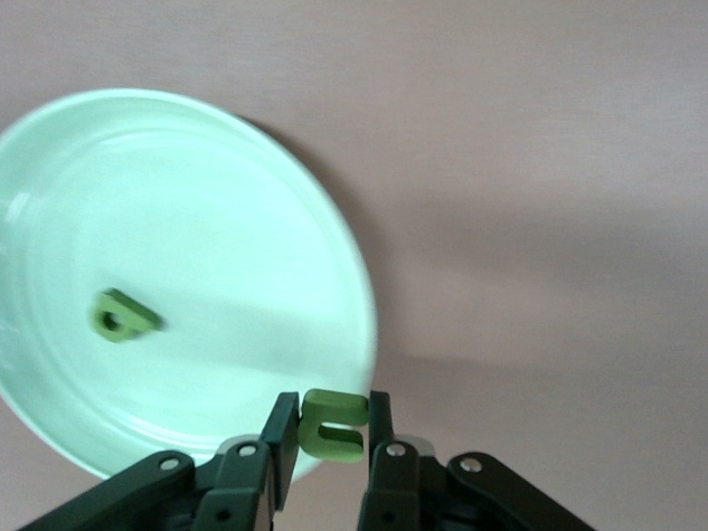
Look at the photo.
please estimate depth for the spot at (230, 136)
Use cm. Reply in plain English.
The depth is 18.3 centimeters.
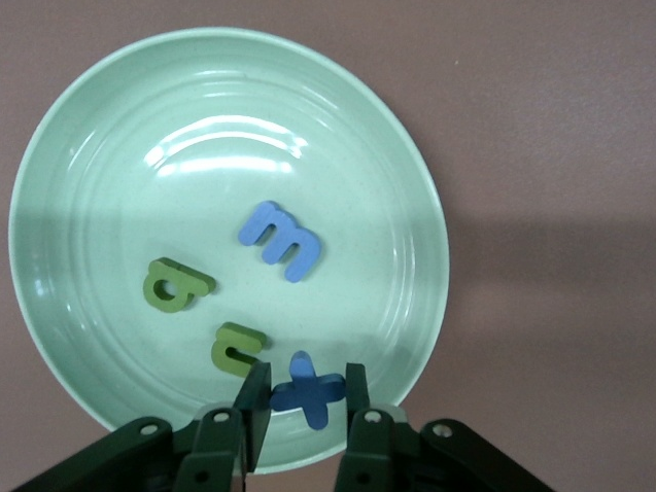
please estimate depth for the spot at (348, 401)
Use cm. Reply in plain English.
The depth is 13.0 centimeters.
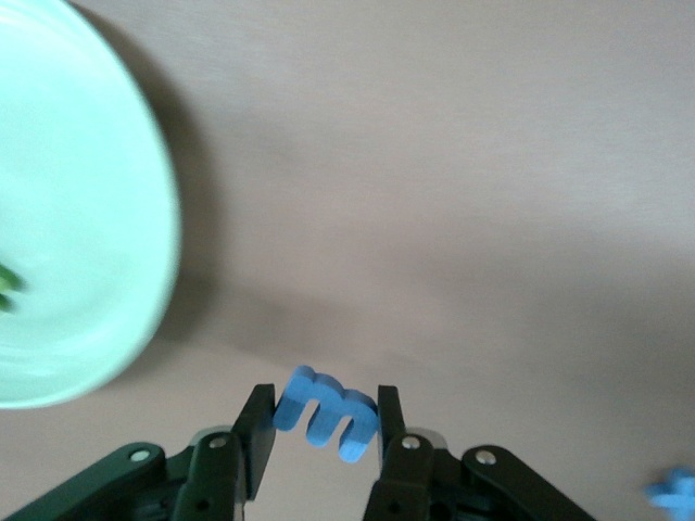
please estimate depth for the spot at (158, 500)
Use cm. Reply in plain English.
The depth is 10.5 centimeters.
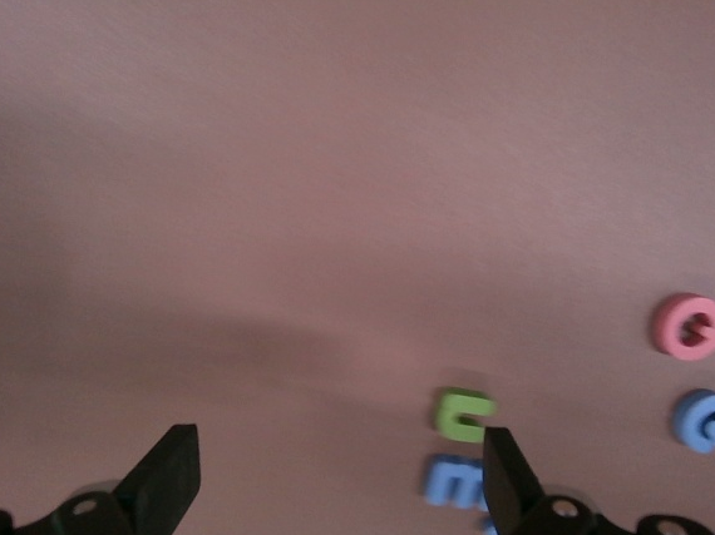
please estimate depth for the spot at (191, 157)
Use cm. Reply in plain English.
The depth is 20.0 centimeters.
